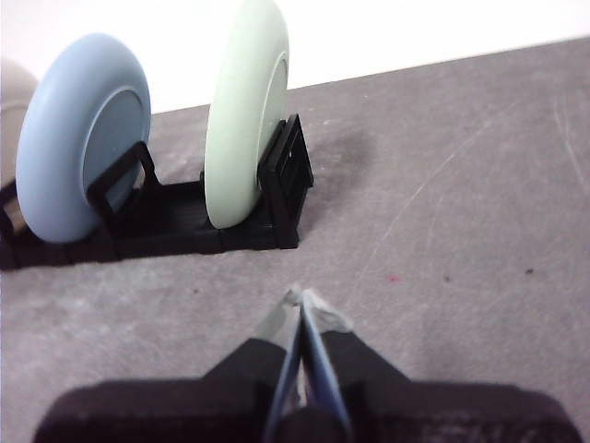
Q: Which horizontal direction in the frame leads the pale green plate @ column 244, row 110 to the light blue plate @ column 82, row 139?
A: left
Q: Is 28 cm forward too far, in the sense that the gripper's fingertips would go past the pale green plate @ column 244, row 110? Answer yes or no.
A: Yes
